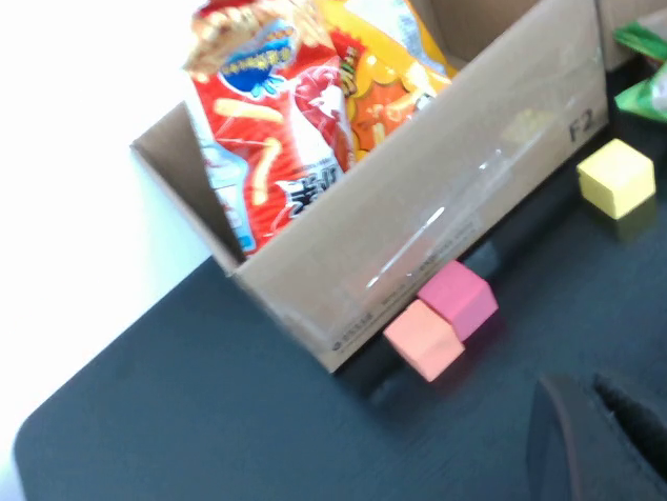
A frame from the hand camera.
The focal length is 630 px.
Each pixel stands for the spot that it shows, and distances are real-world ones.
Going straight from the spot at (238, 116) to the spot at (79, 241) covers 0.238 meters.
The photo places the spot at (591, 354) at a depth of 0.427 meters.
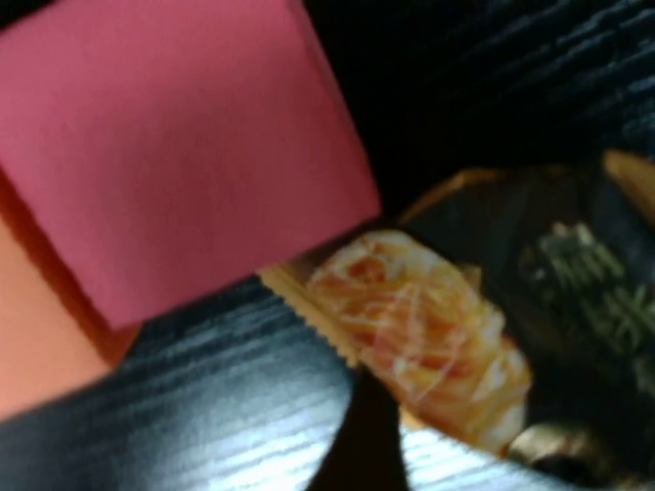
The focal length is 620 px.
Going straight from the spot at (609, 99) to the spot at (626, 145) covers 0.009 meters.
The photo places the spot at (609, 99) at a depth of 0.108 meters.
